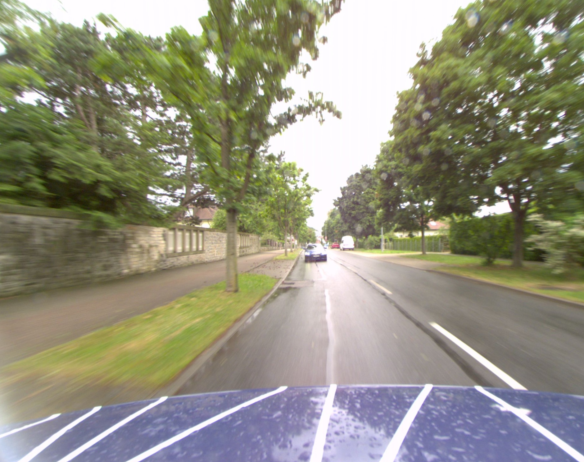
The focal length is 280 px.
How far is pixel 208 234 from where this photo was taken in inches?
777

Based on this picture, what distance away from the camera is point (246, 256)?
30.1 meters

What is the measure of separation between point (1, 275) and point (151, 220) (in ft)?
15.8

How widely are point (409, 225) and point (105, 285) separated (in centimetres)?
2232

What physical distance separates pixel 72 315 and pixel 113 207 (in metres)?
5.79

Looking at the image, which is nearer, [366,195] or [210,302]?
[210,302]

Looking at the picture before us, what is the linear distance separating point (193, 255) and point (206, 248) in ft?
7.25

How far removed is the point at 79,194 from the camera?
35.1 feet

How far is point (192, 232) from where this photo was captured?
17065mm

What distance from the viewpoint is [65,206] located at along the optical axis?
10.00 metres

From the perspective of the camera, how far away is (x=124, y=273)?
1113 cm

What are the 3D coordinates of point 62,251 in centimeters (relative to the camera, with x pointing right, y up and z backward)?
(-608, -57, -869)

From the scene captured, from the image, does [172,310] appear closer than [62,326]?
No

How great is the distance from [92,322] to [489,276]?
12.0m

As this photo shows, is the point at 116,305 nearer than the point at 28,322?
No

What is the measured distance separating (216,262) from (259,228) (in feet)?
74.5

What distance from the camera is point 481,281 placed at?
29.1ft

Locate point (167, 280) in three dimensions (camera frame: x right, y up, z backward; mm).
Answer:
(-4541, -1876, -11442)

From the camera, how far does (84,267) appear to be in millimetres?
9407

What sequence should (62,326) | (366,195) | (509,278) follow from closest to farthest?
(62,326), (509,278), (366,195)

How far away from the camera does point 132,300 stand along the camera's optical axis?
25.5ft

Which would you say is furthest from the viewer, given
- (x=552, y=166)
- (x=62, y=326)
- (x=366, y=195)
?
(x=366, y=195)

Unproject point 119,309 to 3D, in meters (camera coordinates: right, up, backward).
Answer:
(-3.71, -1.75, -6.83)
